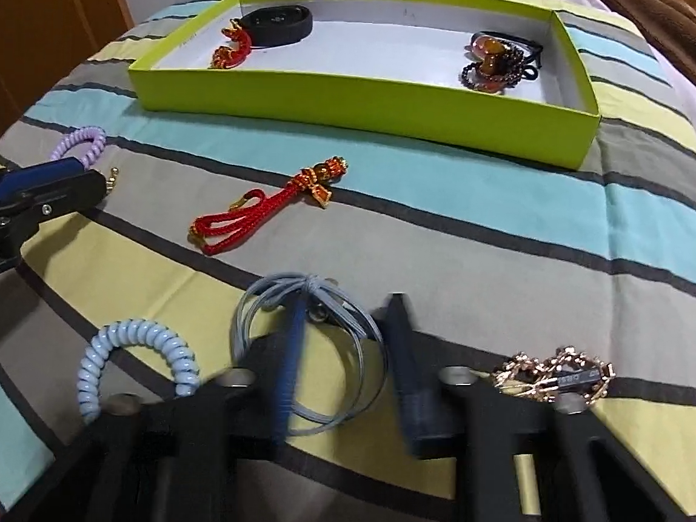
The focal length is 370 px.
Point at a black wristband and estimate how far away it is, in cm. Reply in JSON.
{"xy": [278, 31], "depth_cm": 25.5}
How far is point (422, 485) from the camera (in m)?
0.09
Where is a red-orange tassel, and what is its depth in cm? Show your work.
Pixel: (245, 217)
Edge pixels: (193, 239), (344, 173)
Size in pixels = sqrt((344 - 193)**2 + (239 - 173)**2) = 165 px
Actual size ~ 7.3 cm
Distance = focal length * actual size / size in pixels = 370 * 7.3 / 165 = 16.4 cm
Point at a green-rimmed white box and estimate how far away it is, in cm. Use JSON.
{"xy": [382, 58], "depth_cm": 23.7}
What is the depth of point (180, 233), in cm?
15.8
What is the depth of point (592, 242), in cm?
13.3
